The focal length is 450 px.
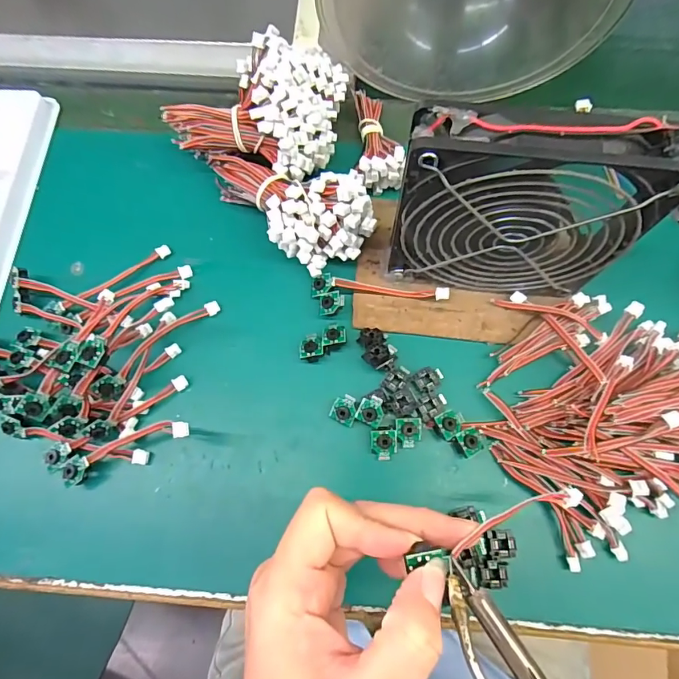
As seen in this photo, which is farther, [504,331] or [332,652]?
[504,331]

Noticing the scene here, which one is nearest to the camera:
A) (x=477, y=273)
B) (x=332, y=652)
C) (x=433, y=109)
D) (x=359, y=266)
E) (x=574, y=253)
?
(x=332, y=652)

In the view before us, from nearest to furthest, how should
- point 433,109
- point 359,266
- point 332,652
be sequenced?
1. point 332,652
2. point 433,109
3. point 359,266

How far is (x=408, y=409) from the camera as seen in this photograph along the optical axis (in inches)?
10.32

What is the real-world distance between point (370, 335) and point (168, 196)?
18.0cm

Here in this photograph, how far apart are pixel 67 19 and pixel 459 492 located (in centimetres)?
52.9

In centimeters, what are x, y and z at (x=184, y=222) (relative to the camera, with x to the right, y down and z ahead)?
(-11.0, -8.3, 31.7)

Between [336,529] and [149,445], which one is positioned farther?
[149,445]

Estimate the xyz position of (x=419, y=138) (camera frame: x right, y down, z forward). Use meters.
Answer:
(0.033, -0.083, 0.185)

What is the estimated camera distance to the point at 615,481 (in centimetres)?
24.7

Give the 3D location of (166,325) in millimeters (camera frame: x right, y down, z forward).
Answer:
(-109, -9, 282)

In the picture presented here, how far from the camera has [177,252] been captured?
12.15 inches

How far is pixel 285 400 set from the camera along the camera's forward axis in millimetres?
272

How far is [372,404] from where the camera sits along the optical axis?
0.26 metres

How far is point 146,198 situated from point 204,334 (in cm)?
11.7

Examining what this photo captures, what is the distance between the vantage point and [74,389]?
0.25 metres

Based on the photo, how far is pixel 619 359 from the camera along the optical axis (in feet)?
0.85

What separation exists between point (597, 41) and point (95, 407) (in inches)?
14.77

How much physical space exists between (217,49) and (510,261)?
0.28 meters

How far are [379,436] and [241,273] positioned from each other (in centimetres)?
14.2

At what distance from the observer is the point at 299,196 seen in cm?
27.5

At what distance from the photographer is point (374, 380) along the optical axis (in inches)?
10.69

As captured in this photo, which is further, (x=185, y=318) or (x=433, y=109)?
(x=185, y=318)
